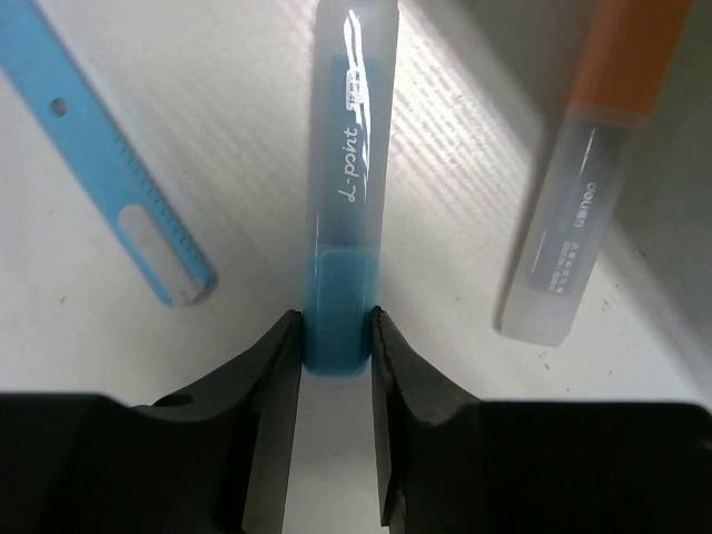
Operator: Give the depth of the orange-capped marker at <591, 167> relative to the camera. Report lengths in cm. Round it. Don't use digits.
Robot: Thirteen centimetres
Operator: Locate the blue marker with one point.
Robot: <346, 167>
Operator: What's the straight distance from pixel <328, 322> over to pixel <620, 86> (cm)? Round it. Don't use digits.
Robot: Eleven centimetres
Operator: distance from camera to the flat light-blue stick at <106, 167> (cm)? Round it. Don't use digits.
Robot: Thirteen centimetres
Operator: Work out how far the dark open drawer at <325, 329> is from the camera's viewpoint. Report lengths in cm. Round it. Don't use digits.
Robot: Not in the image
